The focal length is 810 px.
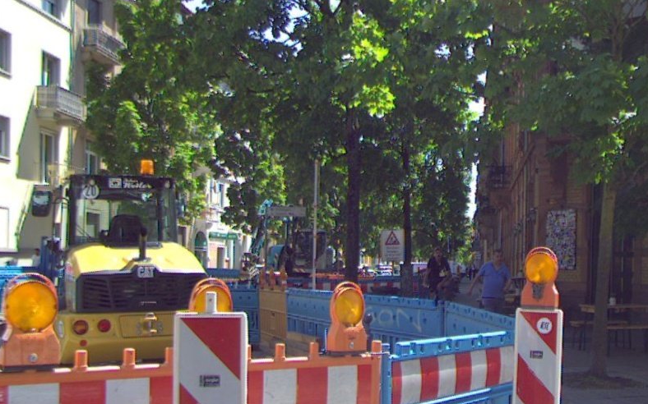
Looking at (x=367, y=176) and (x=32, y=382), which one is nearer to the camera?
(x=32, y=382)

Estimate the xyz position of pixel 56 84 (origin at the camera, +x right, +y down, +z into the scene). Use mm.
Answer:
(-11268, -4674, 35565)

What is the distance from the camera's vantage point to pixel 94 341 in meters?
3.29

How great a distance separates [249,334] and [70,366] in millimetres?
718

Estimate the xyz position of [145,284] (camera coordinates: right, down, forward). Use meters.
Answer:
(-1.98, 0.90, 9.13)

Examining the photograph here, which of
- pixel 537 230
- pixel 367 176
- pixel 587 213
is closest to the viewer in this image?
pixel 587 213

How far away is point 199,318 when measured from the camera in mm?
8946

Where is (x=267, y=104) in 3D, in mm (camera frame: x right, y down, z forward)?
(-1476, -2497, 22250)

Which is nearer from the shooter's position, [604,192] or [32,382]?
[32,382]

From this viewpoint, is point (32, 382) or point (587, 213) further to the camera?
point (587, 213)

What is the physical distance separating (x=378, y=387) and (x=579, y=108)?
5.81 metres

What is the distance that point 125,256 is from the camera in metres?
8.96

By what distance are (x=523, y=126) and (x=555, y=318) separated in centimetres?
640

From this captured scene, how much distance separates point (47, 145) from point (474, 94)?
28.9 m

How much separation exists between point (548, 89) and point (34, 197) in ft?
96.8

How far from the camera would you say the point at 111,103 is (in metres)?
33.4

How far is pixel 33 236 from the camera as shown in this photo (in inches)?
1359

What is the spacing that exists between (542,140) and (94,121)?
67.7ft

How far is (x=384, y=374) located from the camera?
441 centimetres

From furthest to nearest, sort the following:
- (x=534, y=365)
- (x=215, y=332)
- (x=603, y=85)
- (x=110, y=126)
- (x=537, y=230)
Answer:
1. (x=110, y=126)
2. (x=537, y=230)
3. (x=215, y=332)
4. (x=603, y=85)
5. (x=534, y=365)

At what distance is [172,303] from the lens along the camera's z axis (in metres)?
8.92

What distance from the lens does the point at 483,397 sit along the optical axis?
4984 mm

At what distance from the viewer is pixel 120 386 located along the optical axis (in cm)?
942
